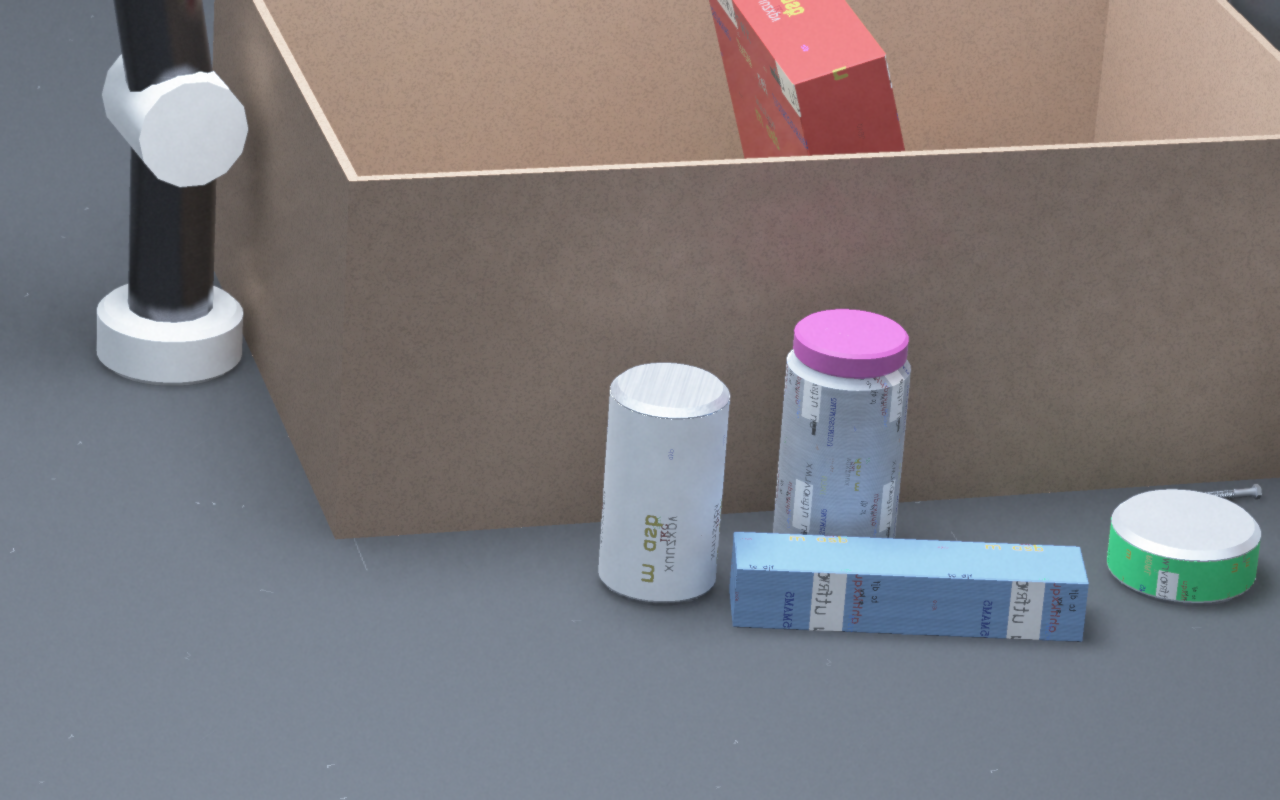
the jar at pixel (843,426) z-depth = 2.7 metres
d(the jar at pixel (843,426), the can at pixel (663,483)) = 0.1 metres
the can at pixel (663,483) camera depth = 2.6 metres
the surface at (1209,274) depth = 2.8 metres
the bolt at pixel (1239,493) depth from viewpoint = 2.8 metres
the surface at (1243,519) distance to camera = 2.7 metres
